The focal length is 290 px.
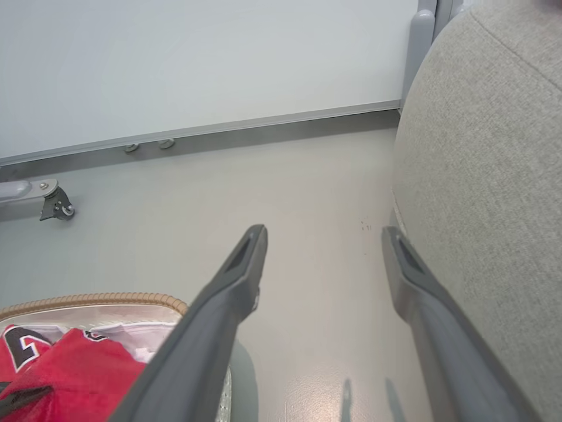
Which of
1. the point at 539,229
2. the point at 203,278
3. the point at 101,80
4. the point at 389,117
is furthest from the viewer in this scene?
the point at 389,117

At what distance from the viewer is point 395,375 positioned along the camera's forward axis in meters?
0.346

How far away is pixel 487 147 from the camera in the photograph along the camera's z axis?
0.564 ft

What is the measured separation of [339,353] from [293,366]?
66 mm

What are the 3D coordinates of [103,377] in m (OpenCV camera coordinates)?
(-0.181, 0.170, 0.295)

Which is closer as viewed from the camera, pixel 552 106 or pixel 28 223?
pixel 552 106

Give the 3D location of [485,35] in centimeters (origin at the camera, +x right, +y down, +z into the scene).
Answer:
(15.4, -13.4, 20.5)

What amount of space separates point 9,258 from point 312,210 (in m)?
0.655

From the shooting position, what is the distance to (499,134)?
0.167 m

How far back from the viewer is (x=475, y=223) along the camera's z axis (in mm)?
176

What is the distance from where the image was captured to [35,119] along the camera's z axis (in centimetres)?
67.3

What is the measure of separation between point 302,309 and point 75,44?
2.005 ft

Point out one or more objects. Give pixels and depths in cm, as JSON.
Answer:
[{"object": "seat", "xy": [553, 205], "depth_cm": 12.6}, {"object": "grey caster leg", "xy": [50, 203], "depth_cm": 65.5}, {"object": "white wall panel", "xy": [172, 64], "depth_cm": 57.7}, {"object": "clothing", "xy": [67, 370], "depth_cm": 28.5}]

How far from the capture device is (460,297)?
0.191 metres

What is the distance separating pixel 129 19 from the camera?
1.715 ft

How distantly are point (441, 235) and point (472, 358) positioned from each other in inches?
7.57

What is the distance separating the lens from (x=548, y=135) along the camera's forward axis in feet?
0.450

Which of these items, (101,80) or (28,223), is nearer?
(101,80)
